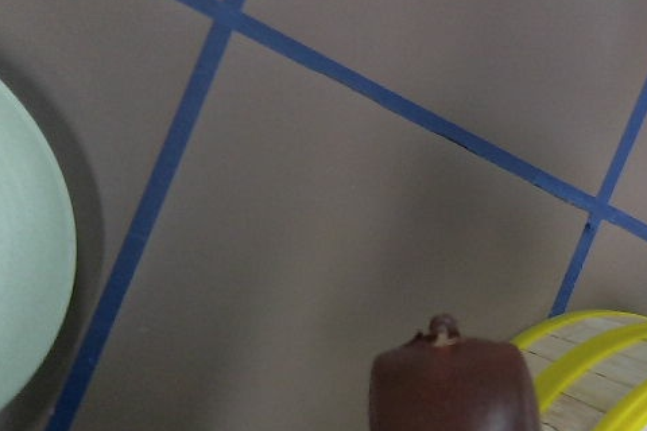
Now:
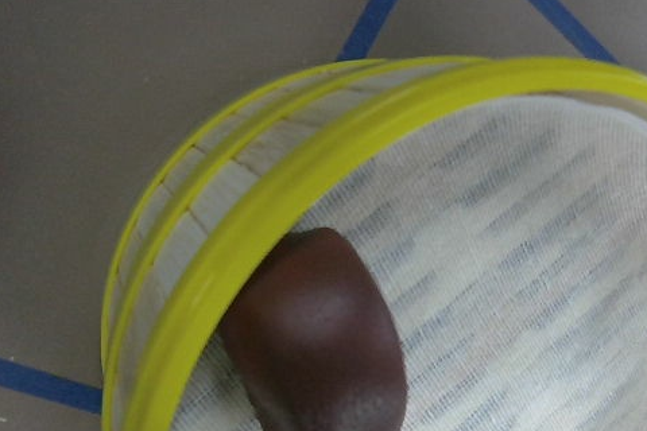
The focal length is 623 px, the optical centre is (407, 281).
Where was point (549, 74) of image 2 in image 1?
out of view
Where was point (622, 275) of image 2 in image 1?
out of view
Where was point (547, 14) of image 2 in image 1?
out of view
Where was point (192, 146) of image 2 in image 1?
hidden
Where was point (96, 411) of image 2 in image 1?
out of view
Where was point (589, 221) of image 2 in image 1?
out of view
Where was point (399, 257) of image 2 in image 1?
out of view
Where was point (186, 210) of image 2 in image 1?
out of view
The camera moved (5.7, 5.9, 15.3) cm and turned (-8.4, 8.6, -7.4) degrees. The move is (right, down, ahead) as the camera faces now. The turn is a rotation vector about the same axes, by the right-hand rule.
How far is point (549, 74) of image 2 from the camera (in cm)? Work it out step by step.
Same point in image 1: out of view, so can't triangulate
Depth ~ 14.9 cm
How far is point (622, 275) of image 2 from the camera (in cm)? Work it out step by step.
Same point in image 1: out of view, so can't triangulate
Depth ~ 23.0 cm
